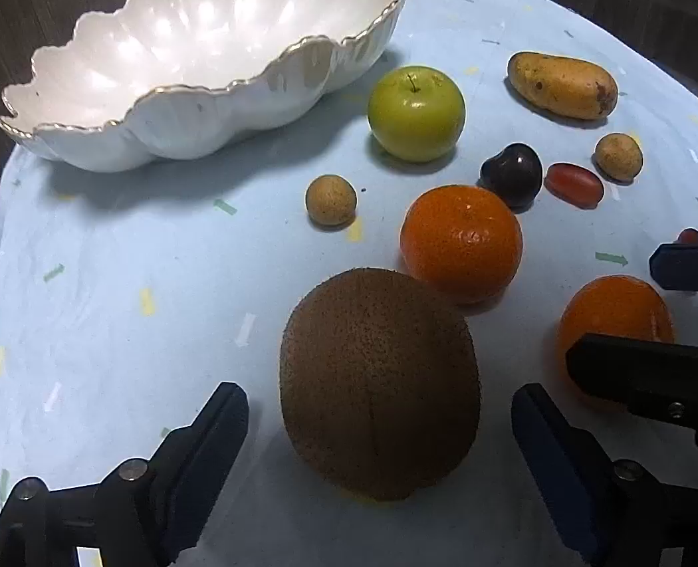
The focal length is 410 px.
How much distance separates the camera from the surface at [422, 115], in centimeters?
Approx. 17.0cm.
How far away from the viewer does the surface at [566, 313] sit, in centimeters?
Approx. 11.9cm.
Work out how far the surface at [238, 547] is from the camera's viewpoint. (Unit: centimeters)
Approx. 10.8cm.
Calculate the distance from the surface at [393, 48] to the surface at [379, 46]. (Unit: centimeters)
Approx. 9.5cm.
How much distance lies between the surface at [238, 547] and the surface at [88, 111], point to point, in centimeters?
Approx. 29.7cm.
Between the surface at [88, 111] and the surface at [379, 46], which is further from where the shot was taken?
The surface at [88, 111].
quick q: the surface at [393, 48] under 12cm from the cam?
Nope.
